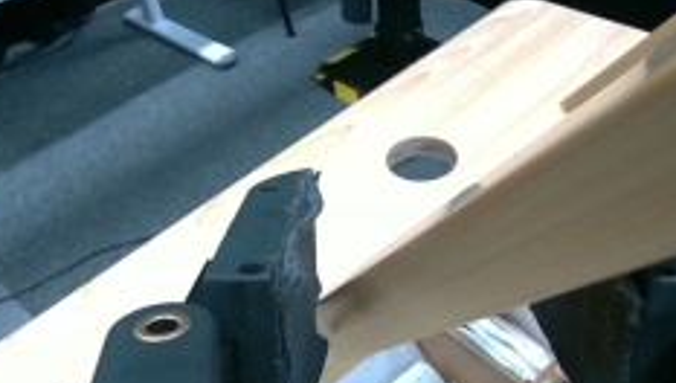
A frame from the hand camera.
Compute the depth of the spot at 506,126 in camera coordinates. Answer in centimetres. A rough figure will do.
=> It's 46 cm away.
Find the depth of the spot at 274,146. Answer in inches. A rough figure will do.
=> I'd say 62 in.
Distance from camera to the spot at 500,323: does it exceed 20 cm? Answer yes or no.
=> Yes
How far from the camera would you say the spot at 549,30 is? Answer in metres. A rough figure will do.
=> The depth is 0.55 m.
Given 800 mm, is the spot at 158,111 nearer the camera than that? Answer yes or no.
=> No
